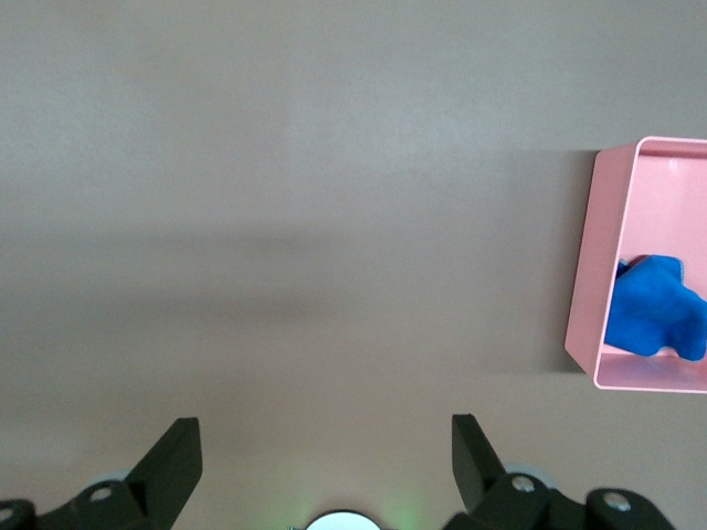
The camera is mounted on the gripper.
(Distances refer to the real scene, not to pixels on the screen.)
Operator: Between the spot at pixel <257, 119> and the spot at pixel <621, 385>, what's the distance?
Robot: Close to 0.606 m.
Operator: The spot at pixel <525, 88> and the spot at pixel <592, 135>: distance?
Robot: Estimated: 0.116 m.
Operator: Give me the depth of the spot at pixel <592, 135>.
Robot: I'd estimate 0.587 m.
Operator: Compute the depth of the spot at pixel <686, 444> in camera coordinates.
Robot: I'd say 0.691 m.
